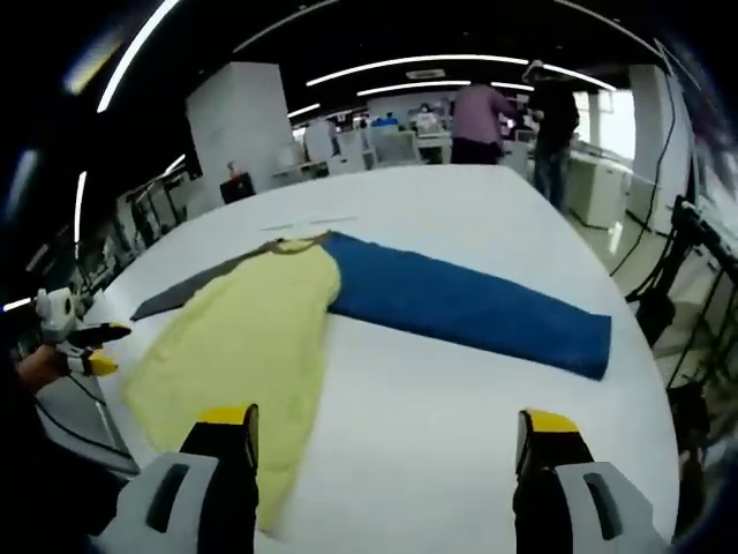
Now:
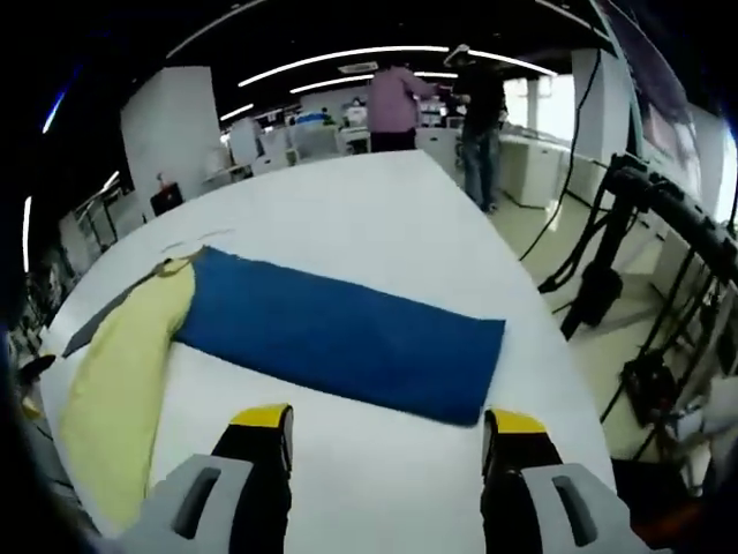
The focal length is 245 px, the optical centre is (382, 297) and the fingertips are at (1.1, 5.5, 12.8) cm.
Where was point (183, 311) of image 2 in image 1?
[336, 286]
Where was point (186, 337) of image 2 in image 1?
[346, 310]
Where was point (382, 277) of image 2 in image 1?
[504, 271]
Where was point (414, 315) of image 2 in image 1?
[539, 303]
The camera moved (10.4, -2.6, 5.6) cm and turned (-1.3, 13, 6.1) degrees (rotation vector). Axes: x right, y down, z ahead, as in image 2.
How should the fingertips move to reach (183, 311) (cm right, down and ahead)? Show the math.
In image 1: (336, 286)
Lens distortion: too large to triangulate
Estimated depth ≈ 21.1 cm
Right of the camera ≈ -22.7 cm
Down from the camera ≈ 1.5 cm
From the fingertips = (right, down, depth) - fingertips = (-22.7, 1.5, 21.1) - (1.1, 5.5, 12.8) = (-23.8, -4.0, 8.3) cm
Between the fingers? no
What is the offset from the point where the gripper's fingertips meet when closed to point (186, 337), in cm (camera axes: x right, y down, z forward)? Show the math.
In image 1: (346, 310)
Lens distortion: too large to triangulate
Estimated depth ≈ 18.8 cm
Right of the camera ≈ -20.0 cm
Down from the camera ≈ 4.1 cm
From the fingertips = (right, down, depth) - fingertips = (-20.0, 4.1, 18.8) - (1.1, 5.5, 12.8) = (-21.1, -1.4, 6.0) cm
Between the fingers? no
